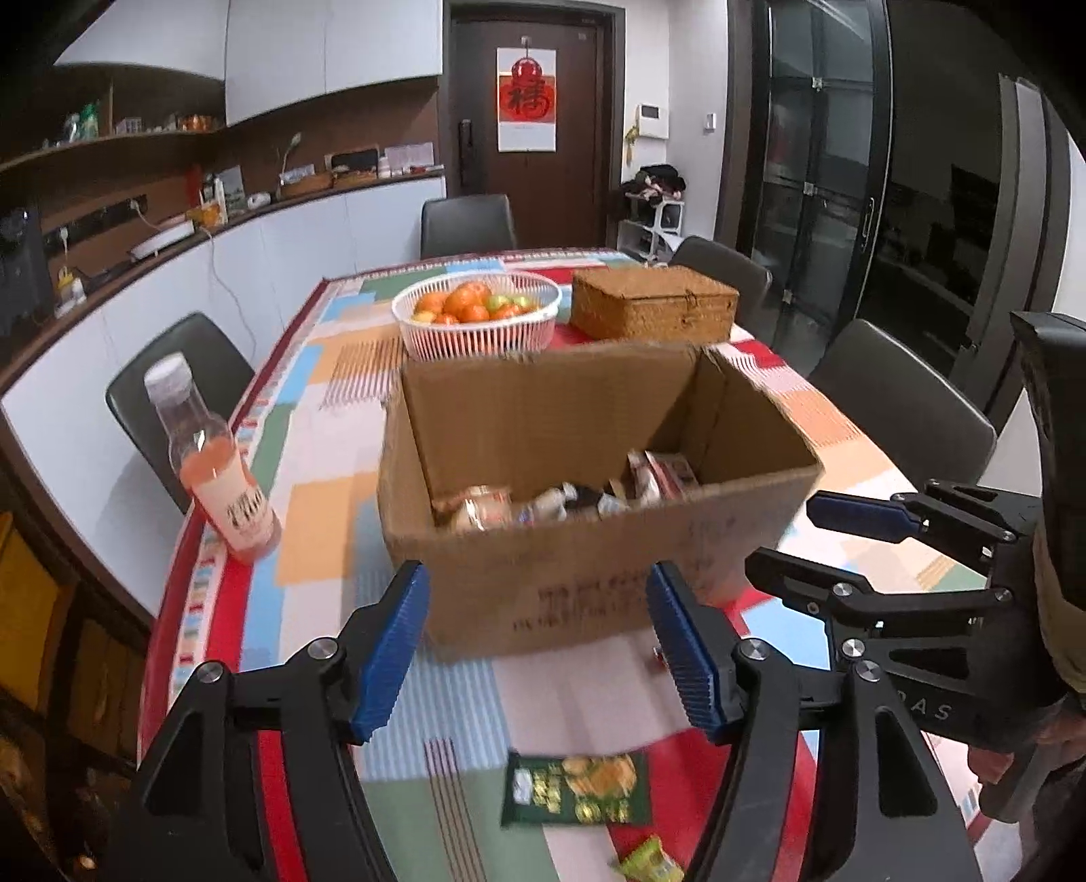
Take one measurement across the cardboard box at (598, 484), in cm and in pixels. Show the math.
Physical size ≈ 20.0 cm
Edges: (586, 345), (613, 634)
Apparent size = √((613 - 586)² + (634 - 345)²) = 290 px
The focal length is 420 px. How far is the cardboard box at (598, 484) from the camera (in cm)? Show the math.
Distance from the camera = focal length × physical size / apparent size = 420 × 20.0 / 290 = 29.0 cm
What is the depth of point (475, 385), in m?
0.284
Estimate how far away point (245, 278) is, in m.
1.280
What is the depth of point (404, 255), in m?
1.707
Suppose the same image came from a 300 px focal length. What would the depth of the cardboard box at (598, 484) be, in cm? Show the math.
Distance from the camera = focal length × physical size / apparent size = 300 × 20.0 / 290 = 20.7 cm
